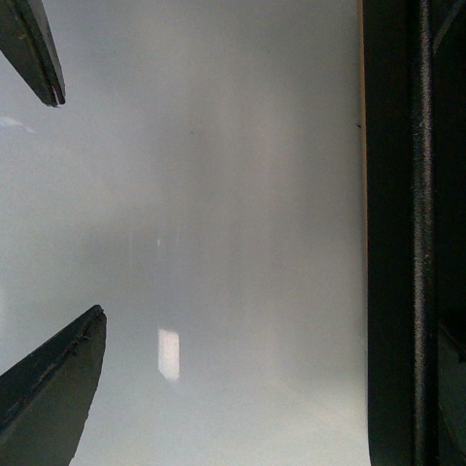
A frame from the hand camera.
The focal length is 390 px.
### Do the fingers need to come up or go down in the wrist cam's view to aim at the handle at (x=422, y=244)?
up

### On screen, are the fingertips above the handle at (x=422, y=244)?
no

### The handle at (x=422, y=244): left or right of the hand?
right

